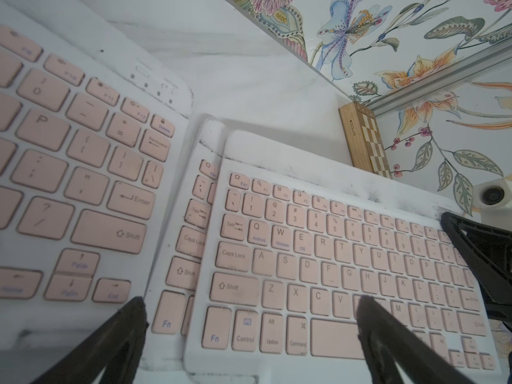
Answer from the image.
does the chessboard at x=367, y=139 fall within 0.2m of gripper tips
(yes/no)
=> no
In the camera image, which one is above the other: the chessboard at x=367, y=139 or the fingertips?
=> the chessboard at x=367, y=139
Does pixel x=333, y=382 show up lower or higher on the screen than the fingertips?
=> lower
